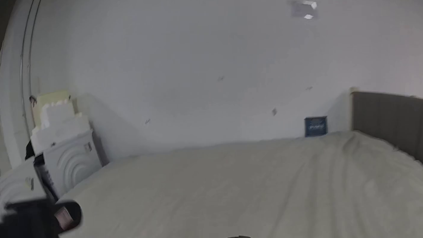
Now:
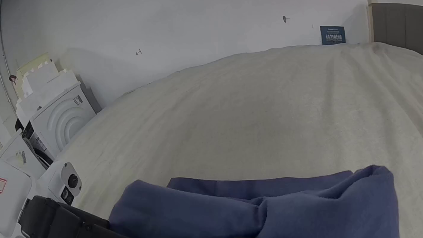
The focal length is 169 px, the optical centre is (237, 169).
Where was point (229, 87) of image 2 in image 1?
[214, 199]
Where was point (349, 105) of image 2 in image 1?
[285, 234]
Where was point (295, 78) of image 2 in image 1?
[260, 200]
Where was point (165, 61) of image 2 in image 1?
[169, 136]
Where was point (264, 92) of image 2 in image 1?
[235, 214]
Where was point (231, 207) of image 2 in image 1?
out of view
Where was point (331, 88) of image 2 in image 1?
[280, 215]
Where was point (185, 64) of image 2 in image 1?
[185, 142]
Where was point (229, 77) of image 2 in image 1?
[216, 185]
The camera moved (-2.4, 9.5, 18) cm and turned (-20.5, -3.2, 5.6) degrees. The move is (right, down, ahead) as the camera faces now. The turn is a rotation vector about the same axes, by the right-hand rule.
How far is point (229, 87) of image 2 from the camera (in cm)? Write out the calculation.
Match in image 1: (214, 199)
Lens distortion: too large to triangulate
Depth by eye ≈ 35.8 cm
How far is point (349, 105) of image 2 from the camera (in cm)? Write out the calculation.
Match in image 1: (285, 234)
Lens distortion: too large to triangulate
Depth by eye ≈ 20.2 cm
